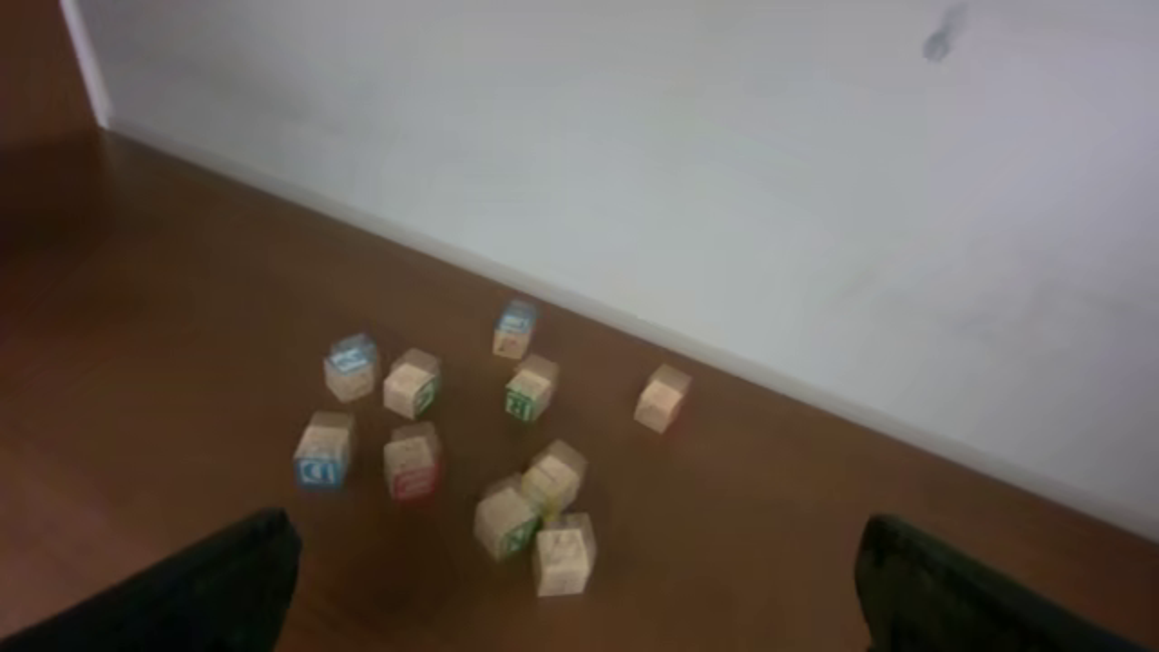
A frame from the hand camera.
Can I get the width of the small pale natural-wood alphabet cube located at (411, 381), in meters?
0.039 m.

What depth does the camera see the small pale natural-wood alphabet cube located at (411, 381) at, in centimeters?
49.0 cm.

